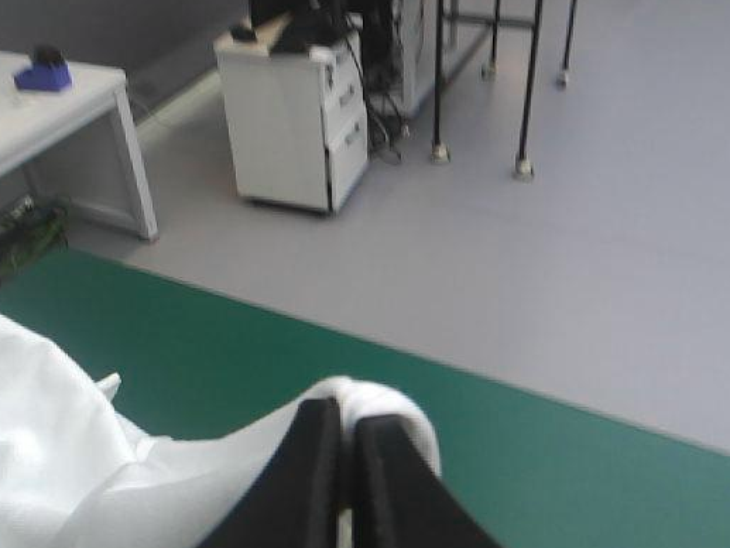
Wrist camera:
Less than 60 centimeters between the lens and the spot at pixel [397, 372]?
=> nope
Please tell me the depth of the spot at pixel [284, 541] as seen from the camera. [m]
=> 0.076 meters
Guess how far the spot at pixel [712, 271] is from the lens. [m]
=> 2.375 meters
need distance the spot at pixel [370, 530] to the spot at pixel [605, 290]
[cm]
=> 237.3 centimeters
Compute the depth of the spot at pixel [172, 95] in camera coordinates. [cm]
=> 357.0 centimeters
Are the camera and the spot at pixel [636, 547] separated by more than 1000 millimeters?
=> nope
